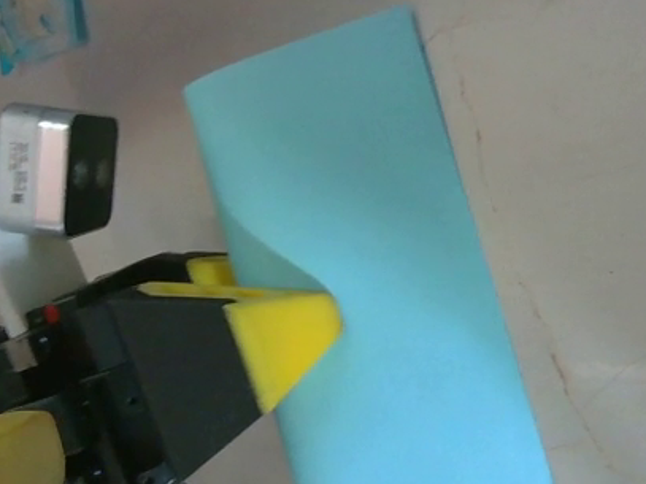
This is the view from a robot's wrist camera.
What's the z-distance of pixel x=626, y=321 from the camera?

Pixel x=626, y=321 sits about 165 millimetres away.

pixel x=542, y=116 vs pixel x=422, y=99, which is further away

Pixel x=422, y=99 is further away.

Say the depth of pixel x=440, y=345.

206 millimetres from the camera.

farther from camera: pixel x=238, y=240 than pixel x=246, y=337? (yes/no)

yes

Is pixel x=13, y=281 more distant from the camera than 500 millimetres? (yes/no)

no

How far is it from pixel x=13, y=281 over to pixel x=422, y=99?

Estimated: 146 millimetres.

